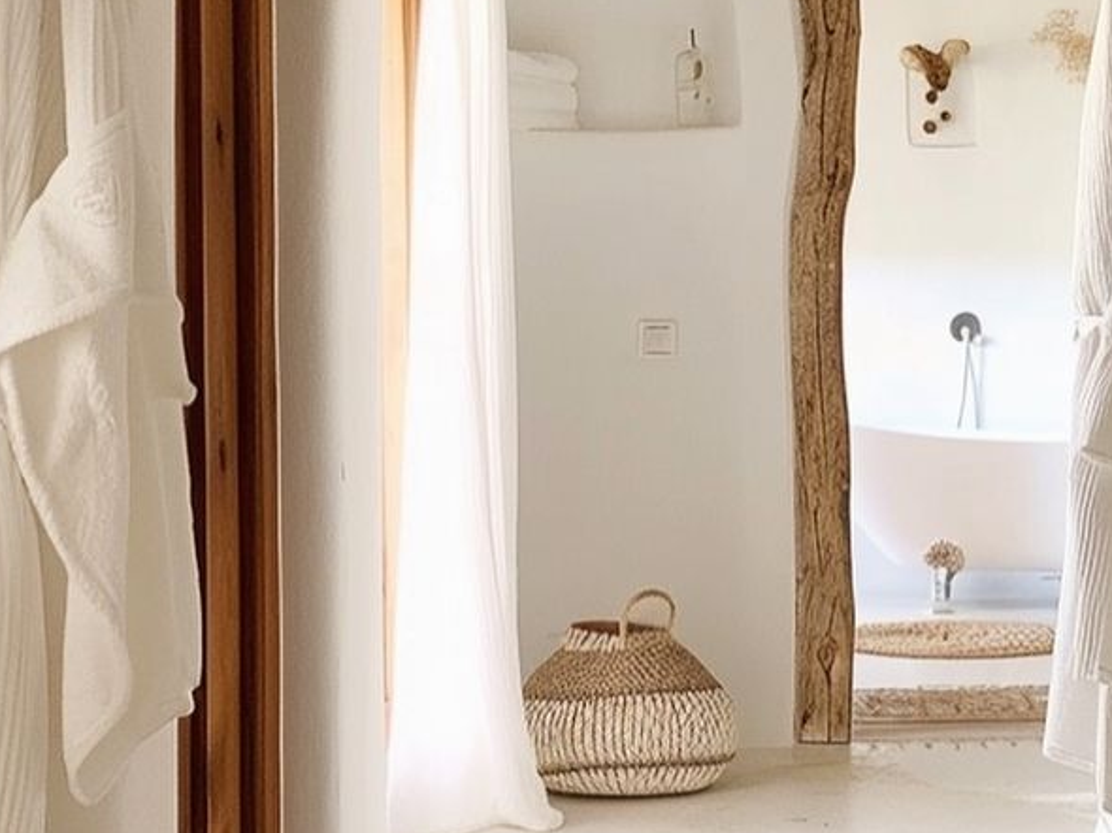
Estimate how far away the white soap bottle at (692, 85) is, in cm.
573.4
